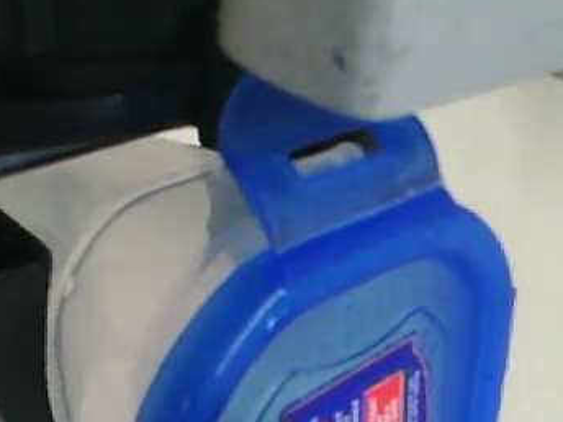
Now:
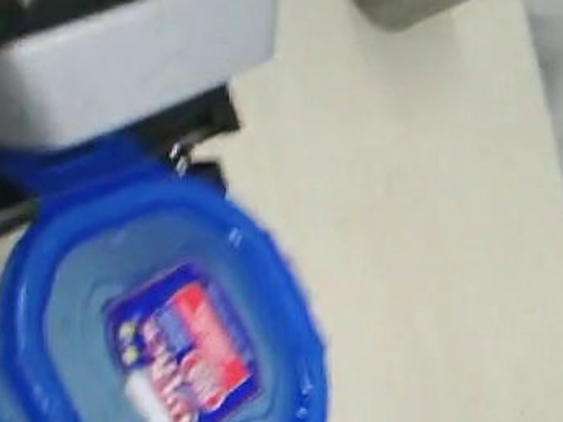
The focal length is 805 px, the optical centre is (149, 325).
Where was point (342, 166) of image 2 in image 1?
[546, 228]
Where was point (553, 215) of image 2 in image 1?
out of view
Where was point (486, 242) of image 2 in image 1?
out of view
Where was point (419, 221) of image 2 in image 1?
out of view
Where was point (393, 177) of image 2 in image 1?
out of view
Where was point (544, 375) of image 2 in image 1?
out of view
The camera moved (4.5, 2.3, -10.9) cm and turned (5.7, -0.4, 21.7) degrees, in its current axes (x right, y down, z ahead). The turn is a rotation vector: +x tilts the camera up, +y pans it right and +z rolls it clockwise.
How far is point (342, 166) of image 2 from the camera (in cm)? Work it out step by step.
In image 1: (546, 228)
Lens distortion: small
With the camera's turn undone = (546, 228) rotated by (-5.7, 0.4, -21.7) degrees = (498, 168)
Disparity in x = 498 - 342 = 156 px
Pixels from centre = 498 - 149 = 349 px
Depth = (focal length * move right - pixels from centre * move ahead) / disparity = (805 * 4.5 - 349 * (-10.9)) / 156 = (3622.5 - (-3804.1)) / 156 = 7426.6 / 156 = 47.6 cm
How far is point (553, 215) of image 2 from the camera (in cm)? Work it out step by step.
In image 1: out of view, so can't triangulate
Depth by eye ~ 56.8 cm
